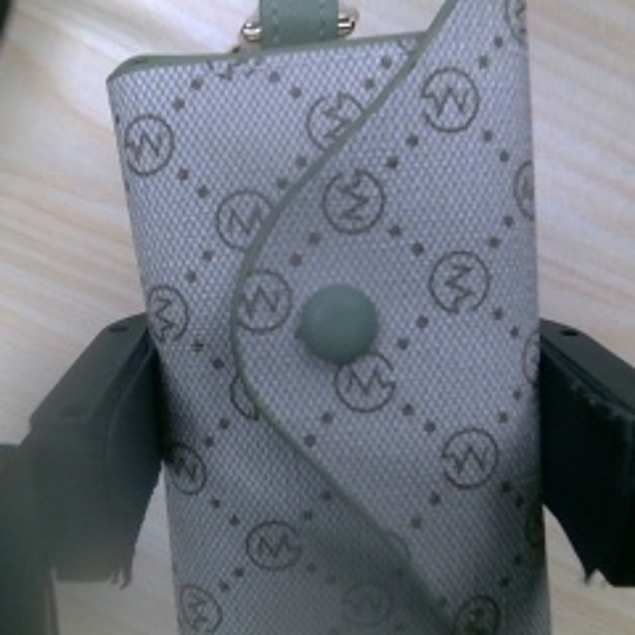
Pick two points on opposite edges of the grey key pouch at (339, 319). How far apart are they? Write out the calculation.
Actual size ~ 5.2 cm
Opposite edges: (153, 327), (536, 312)
Apparent size = sqrt((536 - 153)**2 + (327 - 312)**2) = 383 px
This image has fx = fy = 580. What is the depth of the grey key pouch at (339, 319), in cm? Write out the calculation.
Distance = focal length * actual size / apparent size = 580 * 5.2 / 383 = 7.9 cm
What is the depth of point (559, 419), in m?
0.078
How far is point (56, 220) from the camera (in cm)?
16.7
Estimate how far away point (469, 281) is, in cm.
7.3
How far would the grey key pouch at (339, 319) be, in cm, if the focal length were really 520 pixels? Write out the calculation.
Distance = focal length * actual size / apparent size = 520 * 5.2 / 383 = 7.1 cm
